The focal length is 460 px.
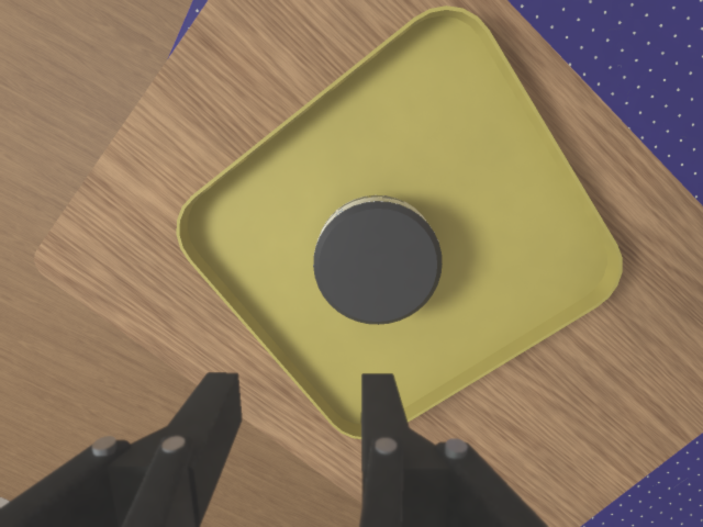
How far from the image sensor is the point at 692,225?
32.6 centimetres

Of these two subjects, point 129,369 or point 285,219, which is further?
point 129,369

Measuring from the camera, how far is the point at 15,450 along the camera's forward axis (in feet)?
4.19

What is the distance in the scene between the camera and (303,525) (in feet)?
4.39

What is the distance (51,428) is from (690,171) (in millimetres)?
1502

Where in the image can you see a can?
(377,260)

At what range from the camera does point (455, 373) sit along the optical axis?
35.9cm

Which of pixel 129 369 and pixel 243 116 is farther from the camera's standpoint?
pixel 129 369

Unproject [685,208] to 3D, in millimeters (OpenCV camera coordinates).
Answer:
(235, -39, 322)

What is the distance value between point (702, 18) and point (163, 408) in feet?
4.29

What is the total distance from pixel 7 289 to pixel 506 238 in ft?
4.14

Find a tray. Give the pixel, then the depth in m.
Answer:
(435, 158), 0.312 m

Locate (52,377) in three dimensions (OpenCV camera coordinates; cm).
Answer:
(-78.7, 29.9, 120.7)

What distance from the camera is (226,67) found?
0.986 ft

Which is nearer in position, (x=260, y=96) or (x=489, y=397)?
(x=260, y=96)

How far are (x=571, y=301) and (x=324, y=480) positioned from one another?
1.14 m

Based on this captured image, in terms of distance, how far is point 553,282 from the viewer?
337mm

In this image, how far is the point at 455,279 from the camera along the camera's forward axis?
337 mm

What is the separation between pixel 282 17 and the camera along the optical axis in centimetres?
29.1
